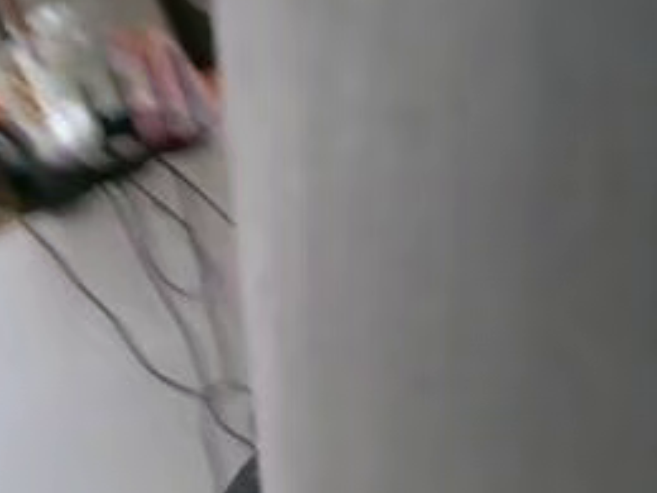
### What's the distance to point (418, 377) from the camera position?
[1] 3.6 centimeters [2] 5.3 centimeters
2

### what is distance of point (347, 398) to the camera
[1] 3.0 centimeters [2] 1.6 centimeters [3] 5.7 centimeters [4] 10.9 centimeters
3

### distance camera point (269, 443)
[1] 9.1 centimeters [2] 19.7 centimeters [3] 13.4 centimeters [4] 6.2 centimeters
4

### Can you tell how far point (653, 211) is from the camera?
[1] 2.3 centimeters [2] 9.3 centimeters [3] 4.6 centimeters [4] 1.1 centimeters
3

### Checking: how far is point (435, 3) from my camera right now?
[1] 1.8 centimeters [2] 3.0 centimeters [3] 1.1 centimeters [4] 4.8 centimeters
4

### What's the camera depth reading for point (451, 390)?
[1] 5.3 centimeters [2] 9.5 centimeters
1

### 3.5 centimeters: is point (600, 329) farther than that from the camera?
[1] Yes [2] No
1

